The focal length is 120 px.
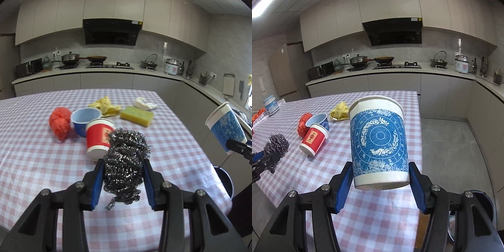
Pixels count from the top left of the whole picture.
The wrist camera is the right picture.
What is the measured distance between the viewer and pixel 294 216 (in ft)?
0.13

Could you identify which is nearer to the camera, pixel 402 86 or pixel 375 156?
pixel 375 156

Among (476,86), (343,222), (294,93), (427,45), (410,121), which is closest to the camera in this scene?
(343,222)

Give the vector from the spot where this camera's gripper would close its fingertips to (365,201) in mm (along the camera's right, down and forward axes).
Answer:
(-27, 95, 62)

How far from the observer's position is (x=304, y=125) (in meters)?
0.37

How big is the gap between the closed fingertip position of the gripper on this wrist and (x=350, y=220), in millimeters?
136

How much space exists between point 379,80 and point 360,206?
167.6 centimetres

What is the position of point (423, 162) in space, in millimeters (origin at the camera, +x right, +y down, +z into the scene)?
(508, 393, 1197)

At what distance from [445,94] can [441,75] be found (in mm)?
297

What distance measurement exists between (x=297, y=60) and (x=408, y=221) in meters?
2.72

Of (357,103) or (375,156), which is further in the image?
(357,103)

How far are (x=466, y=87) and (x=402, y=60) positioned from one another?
3.857 feet

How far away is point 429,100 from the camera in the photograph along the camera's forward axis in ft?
5.38

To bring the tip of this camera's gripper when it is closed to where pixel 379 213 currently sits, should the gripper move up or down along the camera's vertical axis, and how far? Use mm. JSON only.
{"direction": "down", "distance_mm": 107}

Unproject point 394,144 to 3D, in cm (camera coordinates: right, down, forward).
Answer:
(1.4, 1.5, 9.4)

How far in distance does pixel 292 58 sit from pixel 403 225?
2660mm

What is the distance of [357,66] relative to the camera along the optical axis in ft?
5.98

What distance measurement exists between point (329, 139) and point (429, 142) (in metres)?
1.35

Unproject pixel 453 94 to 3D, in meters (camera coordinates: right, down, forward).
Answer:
(1.112, -0.481, 1.453)

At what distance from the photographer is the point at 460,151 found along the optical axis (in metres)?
1.22

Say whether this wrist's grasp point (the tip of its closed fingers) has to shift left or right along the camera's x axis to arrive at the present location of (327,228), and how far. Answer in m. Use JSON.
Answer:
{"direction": "left", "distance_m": 0.028}

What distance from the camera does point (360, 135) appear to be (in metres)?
0.10

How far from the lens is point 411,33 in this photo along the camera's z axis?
1400 millimetres

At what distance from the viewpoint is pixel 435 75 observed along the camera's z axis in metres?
1.38

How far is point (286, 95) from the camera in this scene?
6.486 feet

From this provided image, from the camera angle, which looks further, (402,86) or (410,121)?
(402,86)

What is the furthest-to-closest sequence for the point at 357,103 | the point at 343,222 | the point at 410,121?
the point at 410,121
the point at 343,222
the point at 357,103
